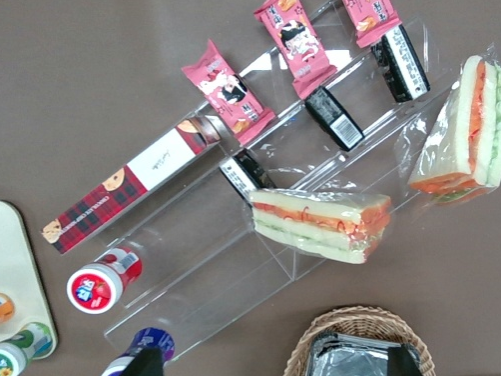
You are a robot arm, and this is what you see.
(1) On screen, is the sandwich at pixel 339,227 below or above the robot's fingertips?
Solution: Above.
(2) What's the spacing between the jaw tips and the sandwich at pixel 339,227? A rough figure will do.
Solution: 0.19 m.
